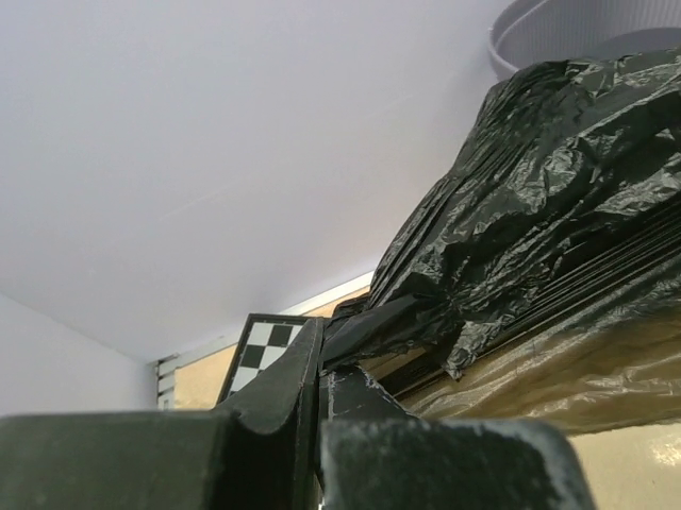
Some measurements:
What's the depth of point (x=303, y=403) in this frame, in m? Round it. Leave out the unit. 0.08
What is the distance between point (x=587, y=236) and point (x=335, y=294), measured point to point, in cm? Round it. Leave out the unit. 54
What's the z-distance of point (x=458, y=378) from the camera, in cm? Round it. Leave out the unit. 12
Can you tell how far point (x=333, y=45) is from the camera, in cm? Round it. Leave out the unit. 40
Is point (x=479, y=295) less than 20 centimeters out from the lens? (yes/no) Yes
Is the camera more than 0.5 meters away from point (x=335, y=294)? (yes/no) Yes
